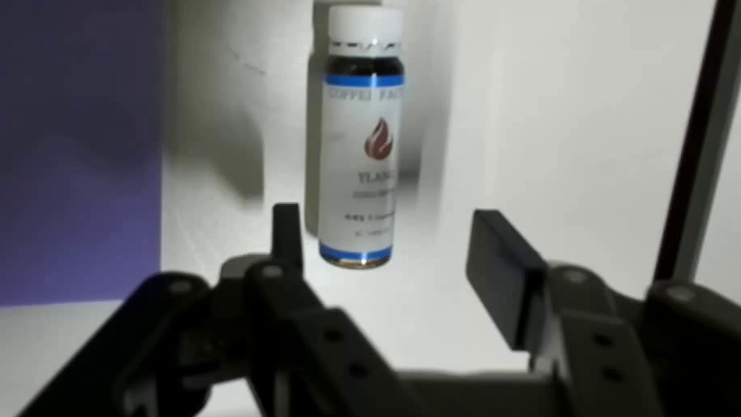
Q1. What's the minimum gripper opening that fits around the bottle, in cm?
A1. 2.3

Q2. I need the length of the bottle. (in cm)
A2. 8.0

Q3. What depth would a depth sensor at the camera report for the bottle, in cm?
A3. 17.8

